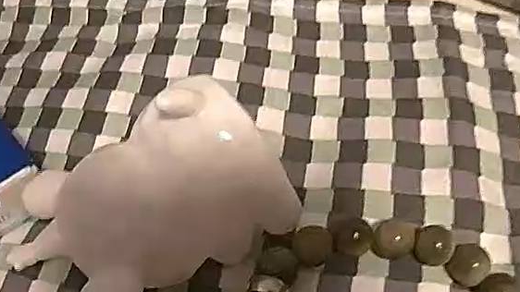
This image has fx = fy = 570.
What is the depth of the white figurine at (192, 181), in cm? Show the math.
Real size ≈ 6.0 cm
Endpoints: (73, 261), (261, 136)
Size in the image = sqrt((261 - 73)^2 + (261 - 136)^2) = 226 px
Distance = focal length * real size / size in the image = 570 * 6.0 / 226 = 15.1 cm
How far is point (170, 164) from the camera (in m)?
0.143
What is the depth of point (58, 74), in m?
0.221
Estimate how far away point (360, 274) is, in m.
0.159
